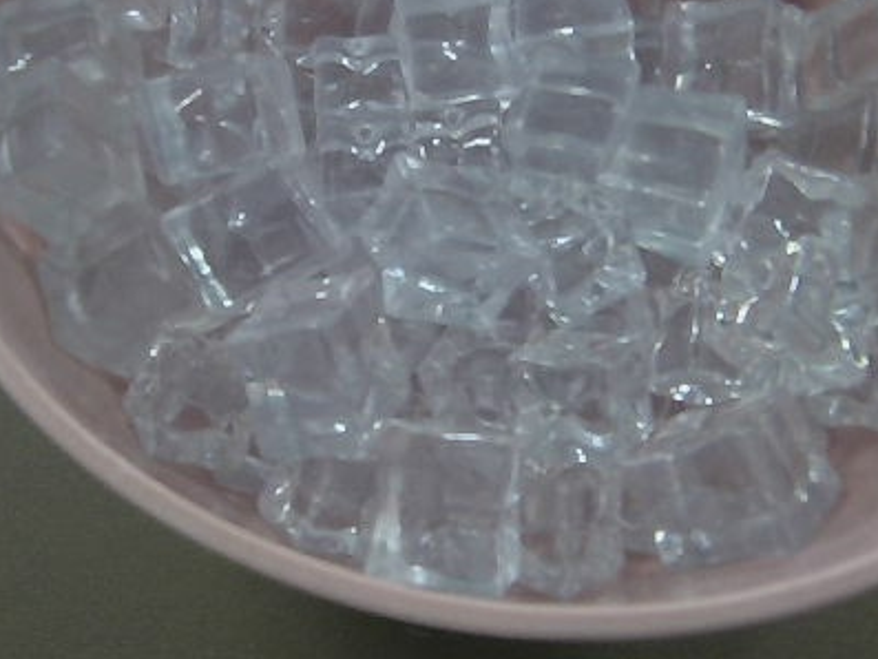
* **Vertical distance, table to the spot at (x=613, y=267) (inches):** 2.2
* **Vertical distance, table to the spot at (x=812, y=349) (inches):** 2.5
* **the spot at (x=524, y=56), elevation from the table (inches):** 2.4
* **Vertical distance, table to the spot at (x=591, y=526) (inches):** 2.4
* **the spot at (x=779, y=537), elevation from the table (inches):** 2.5
